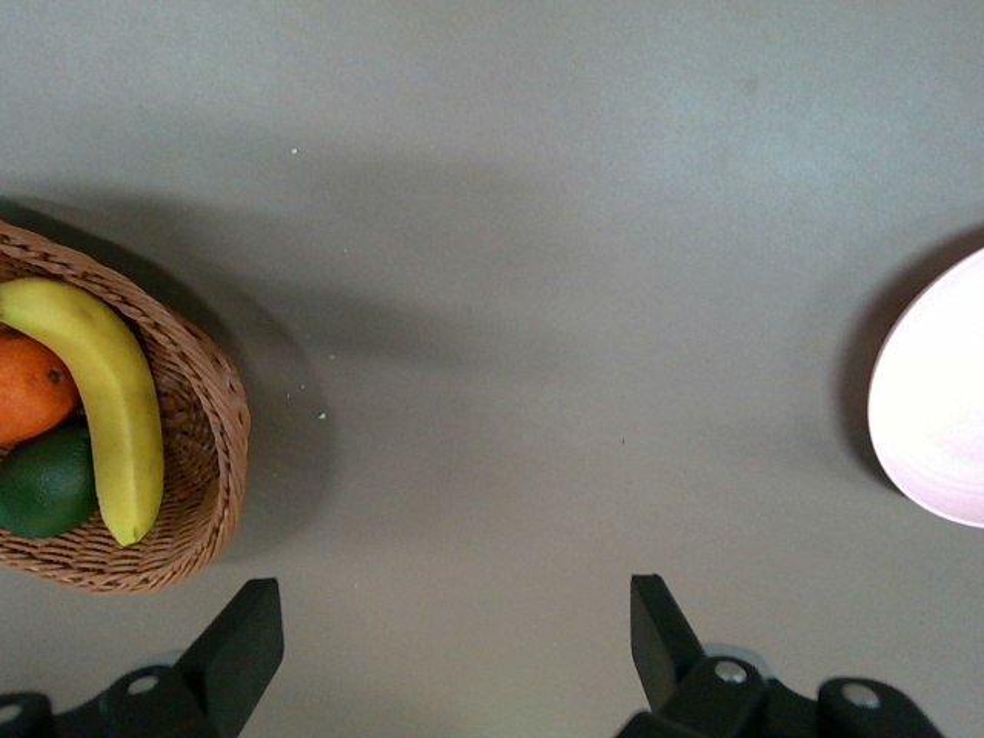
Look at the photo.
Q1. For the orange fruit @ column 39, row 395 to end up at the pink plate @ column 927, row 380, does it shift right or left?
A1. Right

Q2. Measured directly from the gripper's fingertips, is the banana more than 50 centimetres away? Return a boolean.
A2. False

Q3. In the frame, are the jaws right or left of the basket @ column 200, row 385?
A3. Right

